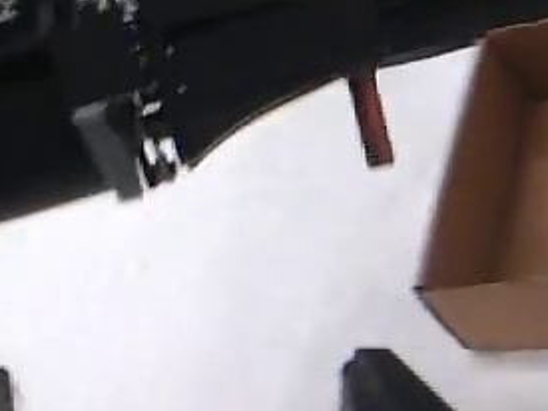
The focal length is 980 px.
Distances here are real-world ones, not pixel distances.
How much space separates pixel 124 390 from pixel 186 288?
70 millimetres

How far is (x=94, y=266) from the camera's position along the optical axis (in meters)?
0.654

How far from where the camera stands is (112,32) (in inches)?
11.18

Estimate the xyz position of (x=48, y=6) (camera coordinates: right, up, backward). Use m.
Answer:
(-0.069, 0.061, -0.291)

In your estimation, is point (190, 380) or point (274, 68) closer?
point (274, 68)

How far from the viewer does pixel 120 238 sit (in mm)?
659

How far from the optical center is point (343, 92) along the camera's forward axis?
0.626 m

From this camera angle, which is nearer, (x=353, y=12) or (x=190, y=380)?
(x=353, y=12)

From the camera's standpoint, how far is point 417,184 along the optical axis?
0.537m

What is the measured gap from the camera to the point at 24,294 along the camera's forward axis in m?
0.682

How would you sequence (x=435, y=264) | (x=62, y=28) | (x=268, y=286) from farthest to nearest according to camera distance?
(x=268, y=286)
(x=435, y=264)
(x=62, y=28)

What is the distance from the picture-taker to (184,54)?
28.9cm

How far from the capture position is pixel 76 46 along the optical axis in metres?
0.282

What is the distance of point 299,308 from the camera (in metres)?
0.525

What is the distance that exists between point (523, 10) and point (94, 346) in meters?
0.327

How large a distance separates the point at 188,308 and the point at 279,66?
0.303 metres

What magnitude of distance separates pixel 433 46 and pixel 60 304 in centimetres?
29.4

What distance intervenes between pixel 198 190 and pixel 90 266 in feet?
0.299

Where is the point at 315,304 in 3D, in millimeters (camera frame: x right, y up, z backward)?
(21, -51, -520)

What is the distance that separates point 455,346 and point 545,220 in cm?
7.3

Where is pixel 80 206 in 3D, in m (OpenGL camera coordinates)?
(-0.143, -0.001, -0.713)

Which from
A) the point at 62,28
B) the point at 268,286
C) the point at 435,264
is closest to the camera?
the point at 62,28

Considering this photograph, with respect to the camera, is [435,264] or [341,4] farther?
[435,264]
